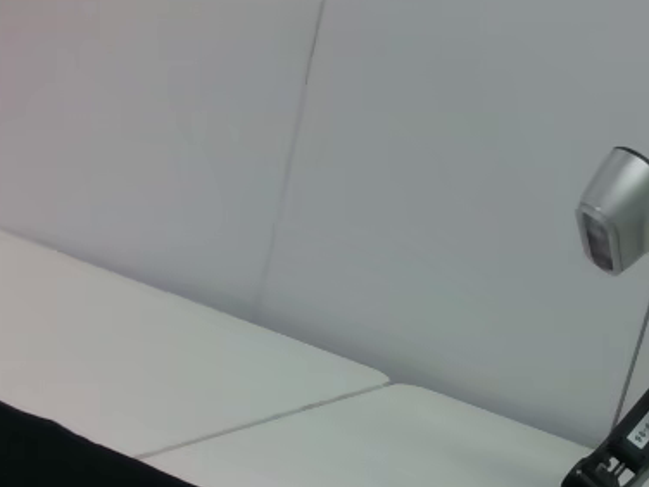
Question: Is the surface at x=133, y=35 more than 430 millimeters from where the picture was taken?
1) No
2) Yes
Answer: 2

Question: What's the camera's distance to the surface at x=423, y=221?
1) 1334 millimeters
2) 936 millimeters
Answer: 2

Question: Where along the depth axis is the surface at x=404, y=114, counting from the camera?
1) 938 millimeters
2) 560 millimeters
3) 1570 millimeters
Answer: 1

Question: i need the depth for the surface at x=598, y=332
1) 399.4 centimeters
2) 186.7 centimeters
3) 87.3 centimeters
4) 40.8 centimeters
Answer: 3

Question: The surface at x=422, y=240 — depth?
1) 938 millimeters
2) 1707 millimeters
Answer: 1

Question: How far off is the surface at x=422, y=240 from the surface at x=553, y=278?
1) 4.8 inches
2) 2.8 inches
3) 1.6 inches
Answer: 1

